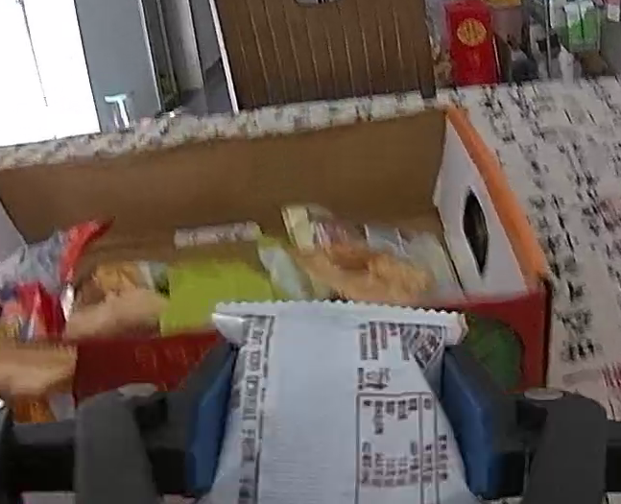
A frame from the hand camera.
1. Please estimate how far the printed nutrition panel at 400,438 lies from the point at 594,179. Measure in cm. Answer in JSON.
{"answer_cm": 41.8}
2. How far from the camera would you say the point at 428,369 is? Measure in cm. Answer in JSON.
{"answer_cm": 12.5}
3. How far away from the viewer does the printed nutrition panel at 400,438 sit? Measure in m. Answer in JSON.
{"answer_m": 0.113}
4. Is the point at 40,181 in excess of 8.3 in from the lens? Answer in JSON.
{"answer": true}
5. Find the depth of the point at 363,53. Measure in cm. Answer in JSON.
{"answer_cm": 125.9}
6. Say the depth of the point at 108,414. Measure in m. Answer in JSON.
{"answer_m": 0.091}
